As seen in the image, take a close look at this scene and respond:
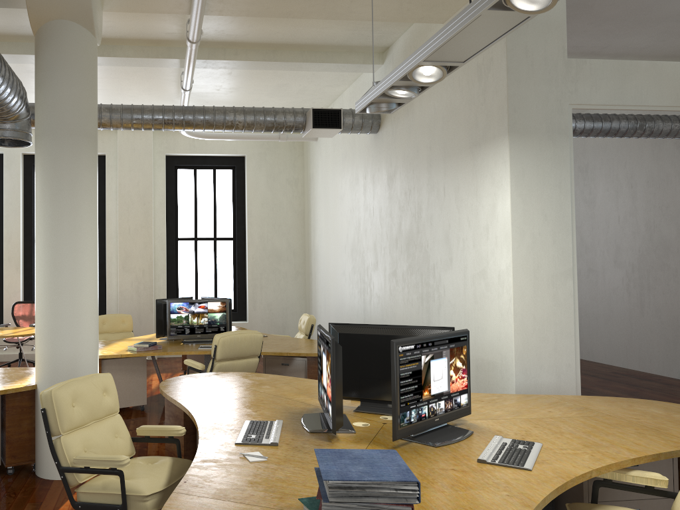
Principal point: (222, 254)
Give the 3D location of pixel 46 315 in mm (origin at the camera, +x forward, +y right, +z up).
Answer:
(4752, -1422, -485)

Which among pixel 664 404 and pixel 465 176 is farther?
pixel 465 176

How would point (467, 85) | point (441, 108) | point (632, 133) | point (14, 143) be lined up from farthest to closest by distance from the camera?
point (632, 133) > point (14, 143) > point (441, 108) > point (467, 85)

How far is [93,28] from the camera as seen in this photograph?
4891mm

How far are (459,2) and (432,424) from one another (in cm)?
416

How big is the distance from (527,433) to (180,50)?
5.81 m

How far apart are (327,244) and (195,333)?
361cm

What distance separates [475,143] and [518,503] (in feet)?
12.7

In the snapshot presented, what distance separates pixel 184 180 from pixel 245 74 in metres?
11.0

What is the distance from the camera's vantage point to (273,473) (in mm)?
2640

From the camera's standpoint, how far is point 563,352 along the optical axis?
4878 millimetres

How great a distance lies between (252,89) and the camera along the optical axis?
9.04m

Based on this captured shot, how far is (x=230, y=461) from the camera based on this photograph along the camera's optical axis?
281 centimetres

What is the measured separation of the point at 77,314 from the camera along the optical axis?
4772mm

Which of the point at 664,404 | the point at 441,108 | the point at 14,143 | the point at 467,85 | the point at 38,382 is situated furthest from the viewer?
the point at 14,143

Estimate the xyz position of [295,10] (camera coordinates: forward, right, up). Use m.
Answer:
(5.64, 0.70, 2.34)

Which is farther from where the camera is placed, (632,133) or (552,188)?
(632,133)

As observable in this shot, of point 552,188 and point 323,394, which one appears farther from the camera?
point 552,188

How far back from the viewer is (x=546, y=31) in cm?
494

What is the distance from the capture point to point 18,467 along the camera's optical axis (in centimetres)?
500

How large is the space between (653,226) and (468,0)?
19.6 ft

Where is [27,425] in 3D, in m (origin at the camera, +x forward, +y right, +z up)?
(4.86, -1.61, -1.41)

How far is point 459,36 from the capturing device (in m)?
3.14
